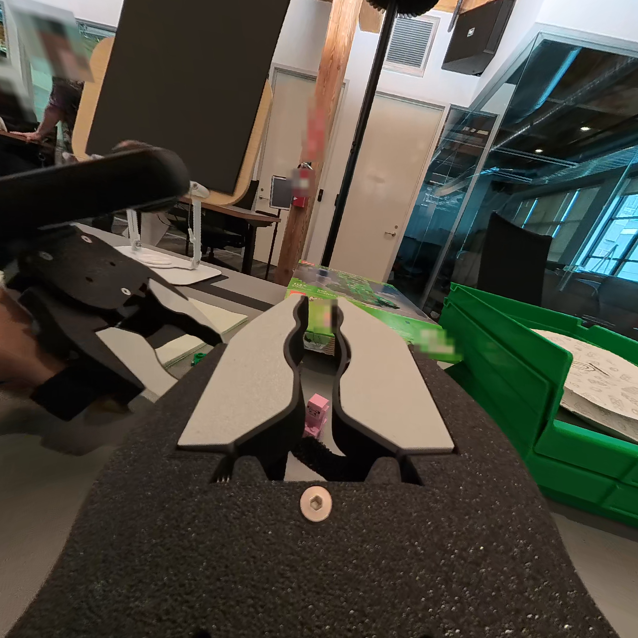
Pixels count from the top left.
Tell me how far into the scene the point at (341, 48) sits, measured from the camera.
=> approximately 2.06 m
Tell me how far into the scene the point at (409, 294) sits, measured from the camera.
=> approximately 3.95 m
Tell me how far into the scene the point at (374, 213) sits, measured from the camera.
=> approximately 3.66 m
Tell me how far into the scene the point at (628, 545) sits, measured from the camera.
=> approximately 0.21 m
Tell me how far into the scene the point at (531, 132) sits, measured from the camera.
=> approximately 3.55 m
